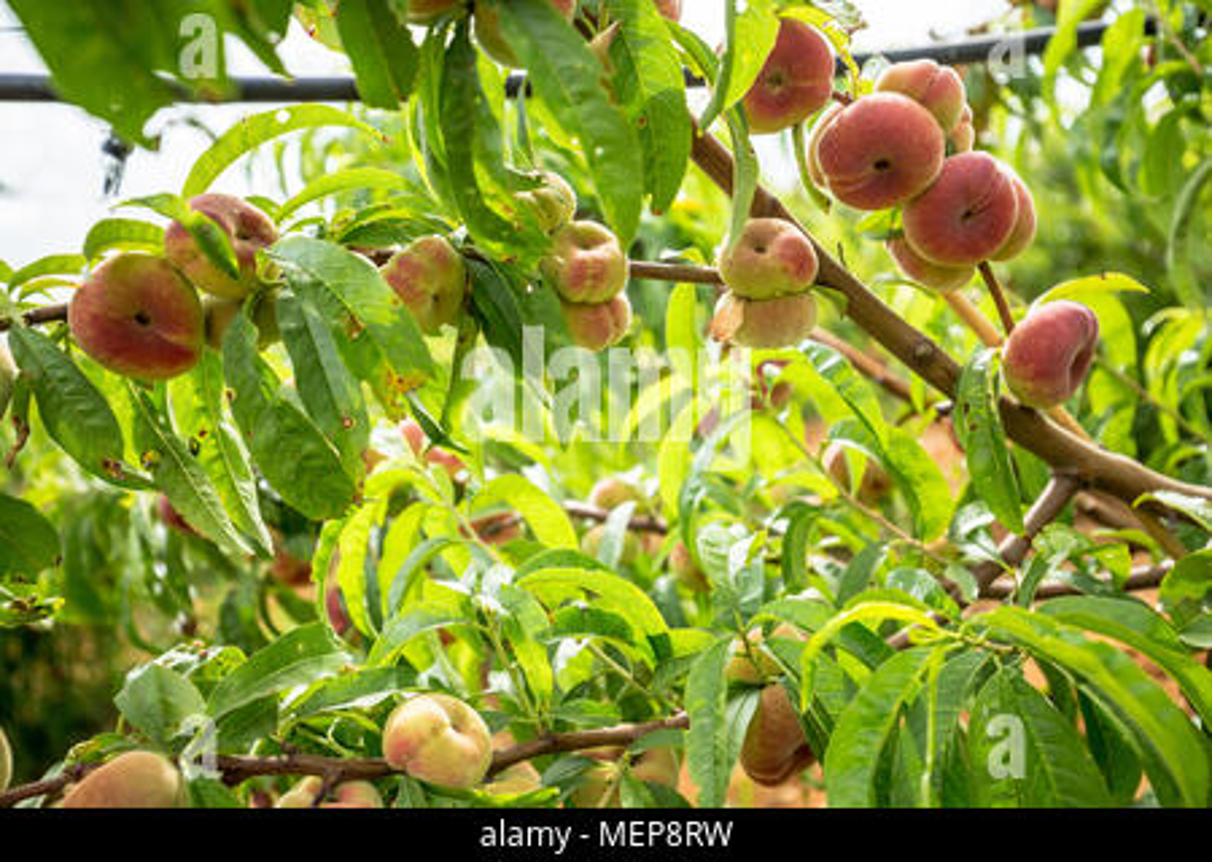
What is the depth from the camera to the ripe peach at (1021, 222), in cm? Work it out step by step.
Edges: (1010, 168), (1000, 261)
Physical size across the view ~ 6.2 cm
Size in pixels = sqrt((1010 - 1000)**2 + (261 - 168)**2) = 94 px
Focal length ~ 1110 px
Depth = focal length * physical size / size in pixels = 1110 * 6.2 / 94 = 73.2 cm
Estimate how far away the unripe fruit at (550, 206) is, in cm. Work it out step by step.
Edges: (535, 172), (572, 220)
Physical size across the view ~ 3.3 cm
Size in pixels = sqrt((572 - 535)**2 + (220 - 172)**2) = 61 px
Depth = focal length * physical size / size in pixels = 1110 * 3.3 / 61 = 60.0 cm
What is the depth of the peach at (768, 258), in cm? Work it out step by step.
Edges: (719, 260), (818, 260)
Physical size across the view ~ 5.8 cm
Size in pixels = 818 - 719 = 99 px
Depth = focal length * physical size / size in pixels = 1110 * 5.8 / 99 = 65.0 cm
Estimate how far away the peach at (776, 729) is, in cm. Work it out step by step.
Edges: (775, 683), (775, 786)
Physical size across the view ~ 6.3 cm
Size in pixels = 786 - 683 = 103 px
Depth = focal length * physical size / size in pixels = 1110 * 6.3 / 103 = 67.9 cm
